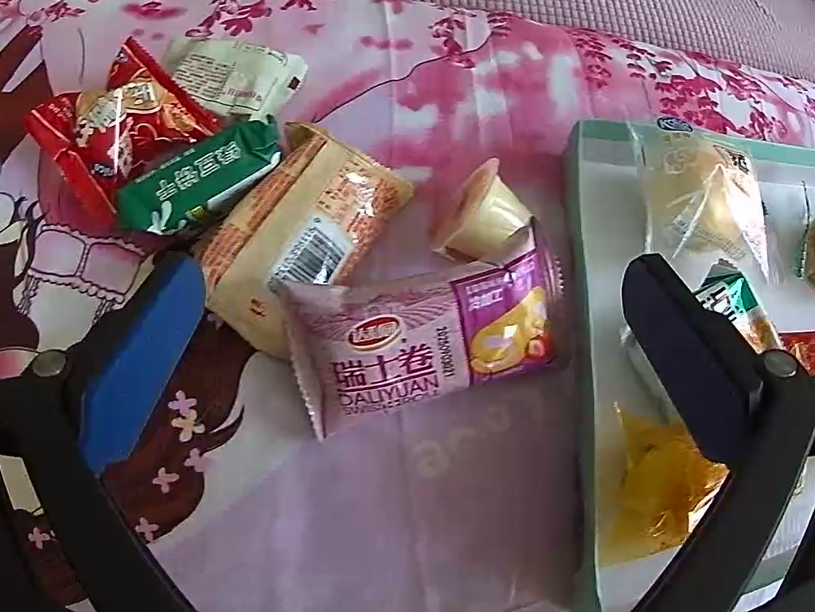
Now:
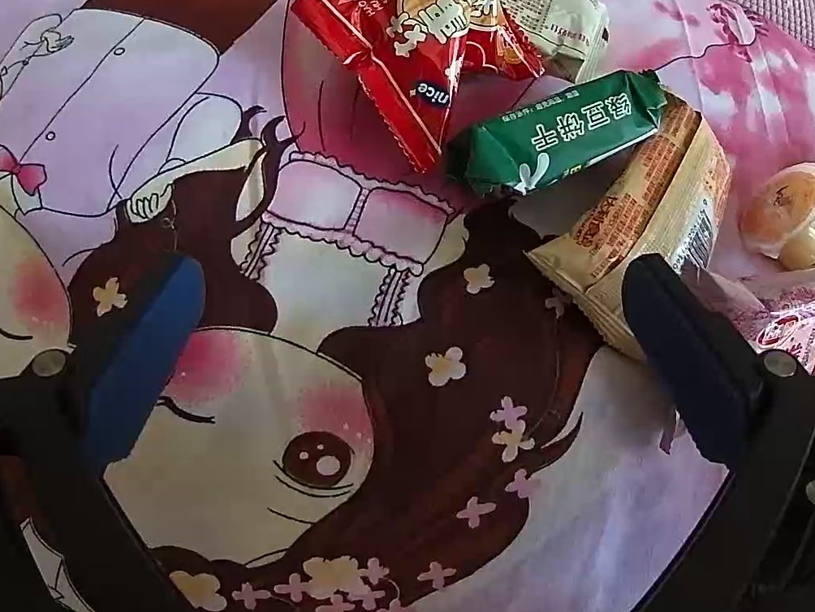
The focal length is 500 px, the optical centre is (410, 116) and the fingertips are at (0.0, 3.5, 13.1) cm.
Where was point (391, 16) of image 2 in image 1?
[75, 119]
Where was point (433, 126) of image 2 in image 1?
[109, 194]
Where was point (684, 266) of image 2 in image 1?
[284, 278]
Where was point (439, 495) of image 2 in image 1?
[137, 465]
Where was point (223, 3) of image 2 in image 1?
[7, 124]
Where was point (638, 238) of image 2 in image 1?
[233, 259]
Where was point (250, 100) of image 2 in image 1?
[18, 193]
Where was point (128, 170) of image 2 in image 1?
out of view
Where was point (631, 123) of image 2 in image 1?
[243, 164]
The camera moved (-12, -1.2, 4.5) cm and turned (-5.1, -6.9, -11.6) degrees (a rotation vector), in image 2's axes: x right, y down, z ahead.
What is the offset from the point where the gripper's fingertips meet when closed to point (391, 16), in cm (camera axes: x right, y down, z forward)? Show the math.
Same point in image 1: (75, 119)
Lens distortion: too large to triangulate
Estimated depth ≈ 16.4 cm
Right of the camera = (x - centre x) × depth / focal length = (391 - 410) × 16.4 / 500 = -0.6 cm
Down from the camera = (y - centre y) × depth / focal length = (16 - 116) × 16.4 / 500 = -3.3 cm
From the fingertips = (right, down, depth) - fingertips = (-0.6, -3.3, 16.4) - (0.0, 3.5, 13.1) = (-0.6, -6.8, 3.3) cm
Is that point where the fingertips would close? no
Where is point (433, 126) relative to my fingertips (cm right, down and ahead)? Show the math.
Same point in image 1: (109, 194)
Lens distortion: too large to triangulate
Estimated depth ≈ 16.1 cm
Right of the camera = (x - centre x) × depth / focal length = (433 - 410) × 16.1 / 500 = 0.7 cm
Down from the camera = (y - centre y) × depth / focal length = (126 - 116) × 16.1 / 500 = 0.3 cm
From the fingertips = (right, down, depth) - fingertips = (0.7, 0.3, 16.1) - (0.0, 3.5, 13.1) = (0.7, -3.2, 3.0) cm
Is that point where the fingertips would close? no
